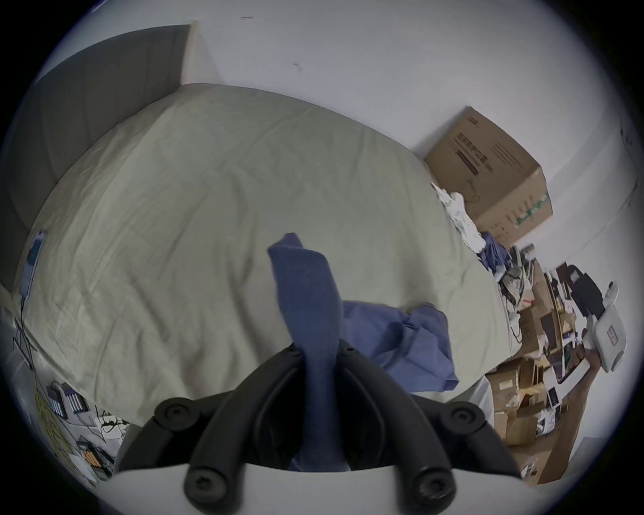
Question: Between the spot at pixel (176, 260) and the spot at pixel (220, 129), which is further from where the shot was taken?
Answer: the spot at pixel (220, 129)

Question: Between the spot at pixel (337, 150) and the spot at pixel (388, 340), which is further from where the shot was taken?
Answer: the spot at pixel (337, 150)

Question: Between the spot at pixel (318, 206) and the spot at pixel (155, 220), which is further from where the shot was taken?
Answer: the spot at pixel (318, 206)

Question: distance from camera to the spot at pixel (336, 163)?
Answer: roughly 49.7 cm

